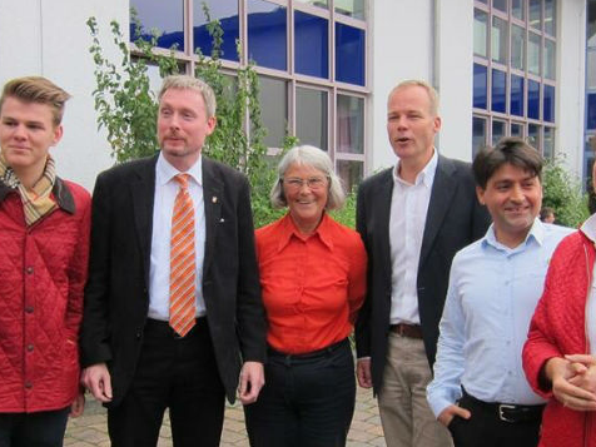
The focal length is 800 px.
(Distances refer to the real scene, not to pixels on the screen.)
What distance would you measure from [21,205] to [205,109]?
791 millimetres

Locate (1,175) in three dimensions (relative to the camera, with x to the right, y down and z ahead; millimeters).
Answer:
(-1002, -160, 2717)

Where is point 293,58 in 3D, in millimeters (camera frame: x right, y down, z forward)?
(-60, -2181, 10765)

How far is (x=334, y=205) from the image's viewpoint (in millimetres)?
3227

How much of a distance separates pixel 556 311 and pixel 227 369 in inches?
50.9

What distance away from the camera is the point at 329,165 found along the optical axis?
3.17 meters

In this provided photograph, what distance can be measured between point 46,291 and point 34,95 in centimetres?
66

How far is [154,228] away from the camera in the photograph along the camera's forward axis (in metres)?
3.06

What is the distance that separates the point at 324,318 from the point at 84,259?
3.11 feet

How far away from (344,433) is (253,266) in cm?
78

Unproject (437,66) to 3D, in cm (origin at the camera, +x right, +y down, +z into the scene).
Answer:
(227, -254, 1327)

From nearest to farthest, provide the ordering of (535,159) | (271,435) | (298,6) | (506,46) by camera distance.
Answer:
(535,159) → (271,435) → (298,6) → (506,46)

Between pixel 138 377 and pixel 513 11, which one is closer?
pixel 138 377

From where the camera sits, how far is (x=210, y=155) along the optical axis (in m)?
6.48

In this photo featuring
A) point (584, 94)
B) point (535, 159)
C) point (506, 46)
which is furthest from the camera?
point (584, 94)

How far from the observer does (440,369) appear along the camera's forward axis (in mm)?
2771

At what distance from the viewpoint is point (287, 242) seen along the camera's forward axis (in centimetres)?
323

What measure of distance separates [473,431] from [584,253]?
2.30 feet

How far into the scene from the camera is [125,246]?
9.81 feet

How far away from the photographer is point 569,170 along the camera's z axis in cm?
1825

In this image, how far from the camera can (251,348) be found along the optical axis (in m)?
3.08

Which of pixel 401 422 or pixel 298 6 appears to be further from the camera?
pixel 298 6

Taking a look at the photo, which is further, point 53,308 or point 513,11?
point 513,11
